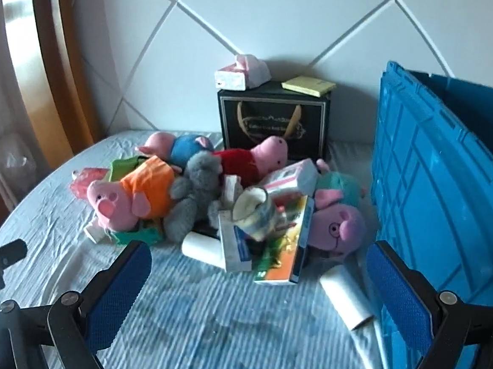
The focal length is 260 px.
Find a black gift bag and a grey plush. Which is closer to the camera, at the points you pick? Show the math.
Black gift bag: at (273, 123), depth ≈ 63.0 cm
Grey plush: at (197, 199), depth ≈ 47.1 cm
Depths: 47.1 < 63.0
Closer to the camera: grey plush
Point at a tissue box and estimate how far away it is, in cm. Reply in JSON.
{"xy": [243, 74], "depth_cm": 58.4}
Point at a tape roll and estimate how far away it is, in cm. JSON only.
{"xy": [256, 211], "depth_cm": 38.5}
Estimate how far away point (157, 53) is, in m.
0.730
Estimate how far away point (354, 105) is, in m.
0.685
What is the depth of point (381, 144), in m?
0.373
